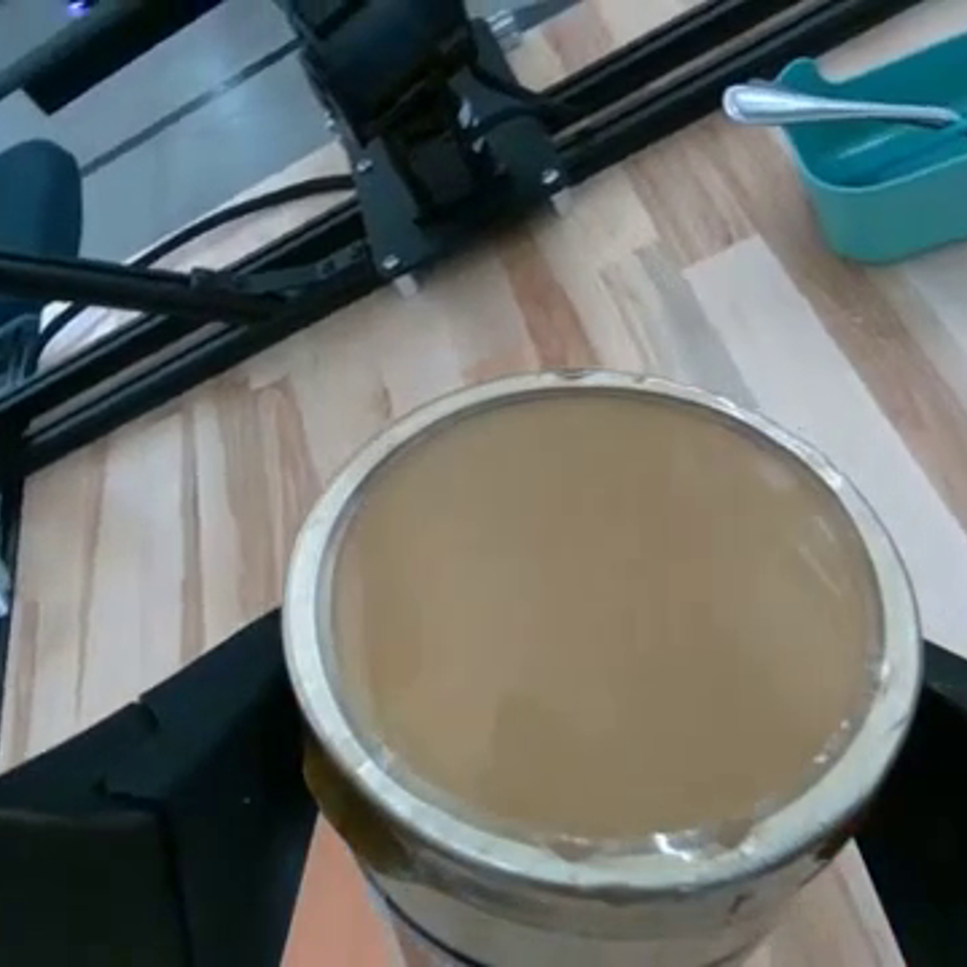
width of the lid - 58 millimeters
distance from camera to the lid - 84 millimeters
